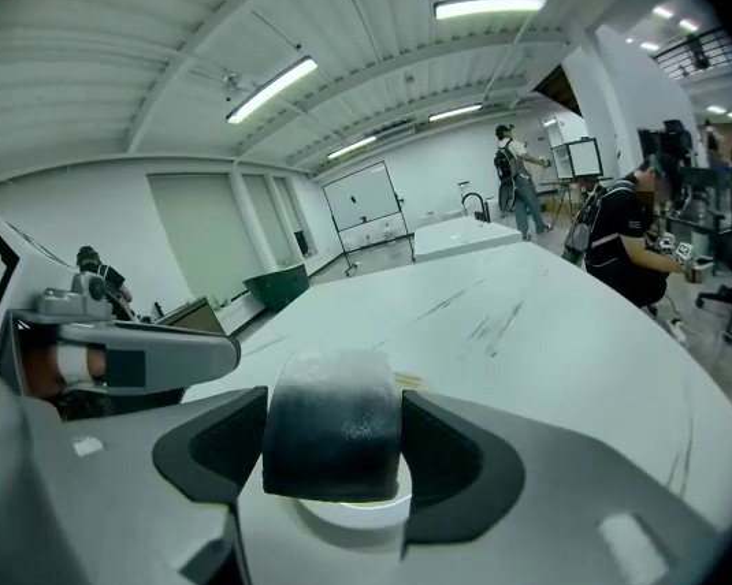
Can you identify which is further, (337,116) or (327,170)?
(327,170)

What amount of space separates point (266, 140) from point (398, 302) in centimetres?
366.5

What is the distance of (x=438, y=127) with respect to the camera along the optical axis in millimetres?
4103

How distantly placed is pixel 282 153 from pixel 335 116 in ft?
4.74

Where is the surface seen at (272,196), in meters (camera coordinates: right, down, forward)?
(-1.936, -2.066, 3.853)

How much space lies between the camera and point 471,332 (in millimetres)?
267

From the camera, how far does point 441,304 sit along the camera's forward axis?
0.36 meters

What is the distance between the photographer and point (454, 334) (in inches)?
10.89

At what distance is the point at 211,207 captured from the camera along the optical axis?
2.60 meters

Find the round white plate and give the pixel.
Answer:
(349,513)

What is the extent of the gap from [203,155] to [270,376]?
11.800 ft

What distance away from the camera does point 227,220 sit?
9.478 ft

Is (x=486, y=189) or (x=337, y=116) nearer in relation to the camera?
(x=337, y=116)

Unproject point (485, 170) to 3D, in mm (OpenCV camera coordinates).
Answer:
(3043, -3018, 4432)

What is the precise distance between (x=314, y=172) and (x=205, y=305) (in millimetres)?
4391

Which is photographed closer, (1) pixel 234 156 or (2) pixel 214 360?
(2) pixel 214 360

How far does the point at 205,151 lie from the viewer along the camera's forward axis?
217.0 centimetres

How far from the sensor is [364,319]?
1.294ft
